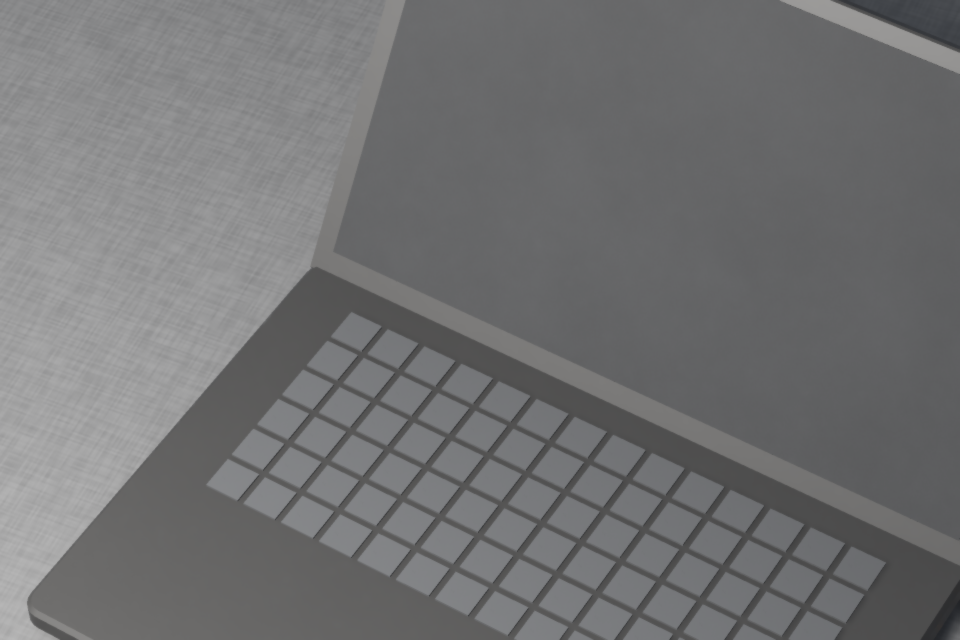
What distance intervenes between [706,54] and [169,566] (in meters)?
0.306

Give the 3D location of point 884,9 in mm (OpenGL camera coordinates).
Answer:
(193, 148, -1637)

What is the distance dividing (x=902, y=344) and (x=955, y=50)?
0.123 meters

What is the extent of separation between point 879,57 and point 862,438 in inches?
6.24

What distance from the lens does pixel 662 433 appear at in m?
1.459

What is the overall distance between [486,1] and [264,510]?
235mm

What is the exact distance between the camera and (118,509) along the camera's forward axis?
1439mm

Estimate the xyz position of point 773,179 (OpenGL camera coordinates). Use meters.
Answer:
(0.121, 0.058, -1.416)

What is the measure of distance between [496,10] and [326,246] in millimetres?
138

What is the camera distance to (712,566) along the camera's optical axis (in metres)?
1.412

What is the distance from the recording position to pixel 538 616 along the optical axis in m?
1.398

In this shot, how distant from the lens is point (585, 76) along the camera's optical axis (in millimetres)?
1446

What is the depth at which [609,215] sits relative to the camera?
4.768 feet

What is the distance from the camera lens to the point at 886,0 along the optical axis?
164.1 cm

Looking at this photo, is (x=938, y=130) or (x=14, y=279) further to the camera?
(x=14, y=279)

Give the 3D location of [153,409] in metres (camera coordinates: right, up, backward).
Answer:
(-0.141, -0.039, -1.489)

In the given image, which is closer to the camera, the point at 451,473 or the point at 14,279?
the point at 451,473

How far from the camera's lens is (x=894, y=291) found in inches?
55.16

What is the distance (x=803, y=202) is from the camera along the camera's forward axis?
1.412m

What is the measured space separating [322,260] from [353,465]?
11.5cm
